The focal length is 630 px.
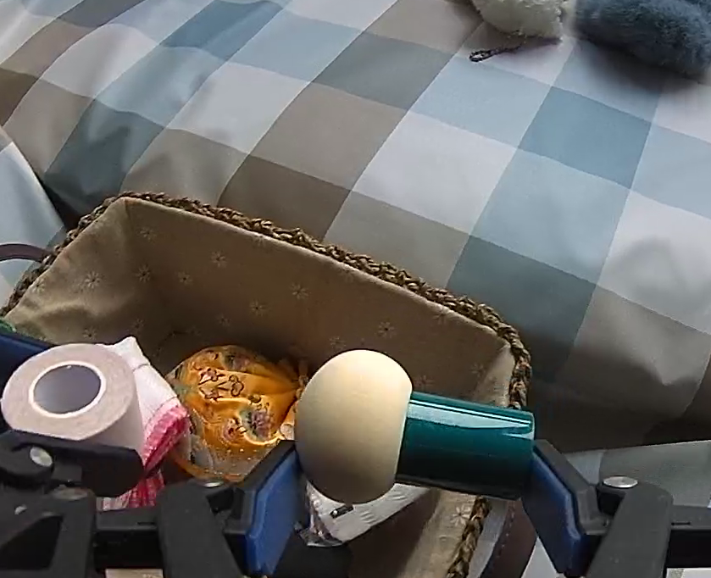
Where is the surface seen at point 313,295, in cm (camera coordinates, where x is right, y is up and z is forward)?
(-1.9, -0.3, 29.4)

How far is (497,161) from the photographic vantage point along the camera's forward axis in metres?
0.308

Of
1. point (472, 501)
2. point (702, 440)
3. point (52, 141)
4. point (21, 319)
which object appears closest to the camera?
point (472, 501)

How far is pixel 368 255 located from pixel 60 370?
0.148 meters

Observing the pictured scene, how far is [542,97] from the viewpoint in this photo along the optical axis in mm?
335

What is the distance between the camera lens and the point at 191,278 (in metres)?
0.325

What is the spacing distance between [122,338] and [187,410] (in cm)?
7.7

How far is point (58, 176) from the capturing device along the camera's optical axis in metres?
0.347

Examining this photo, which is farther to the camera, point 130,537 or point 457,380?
point 457,380

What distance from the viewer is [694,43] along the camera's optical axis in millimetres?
321

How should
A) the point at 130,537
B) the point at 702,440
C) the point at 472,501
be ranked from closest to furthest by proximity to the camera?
1. the point at 130,537
2. the point at 472,501
3. the point at 702,440

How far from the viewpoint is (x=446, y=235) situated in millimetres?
289

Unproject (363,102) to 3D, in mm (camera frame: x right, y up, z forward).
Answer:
(4, 103, 338)

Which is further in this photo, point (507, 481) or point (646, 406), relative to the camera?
point (646, 406)

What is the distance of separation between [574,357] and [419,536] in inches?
4.02

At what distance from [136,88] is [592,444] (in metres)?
0.327

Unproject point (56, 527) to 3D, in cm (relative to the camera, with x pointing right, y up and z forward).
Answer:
(-4.9, -3.8, 8.8)

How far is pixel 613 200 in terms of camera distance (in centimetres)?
29.0

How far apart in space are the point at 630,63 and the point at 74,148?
1.138ft

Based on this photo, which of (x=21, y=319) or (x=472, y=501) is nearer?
(x=472, y=501)

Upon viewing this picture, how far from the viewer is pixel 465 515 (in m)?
0.216

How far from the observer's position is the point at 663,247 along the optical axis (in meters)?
0.272

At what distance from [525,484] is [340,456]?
0.041m
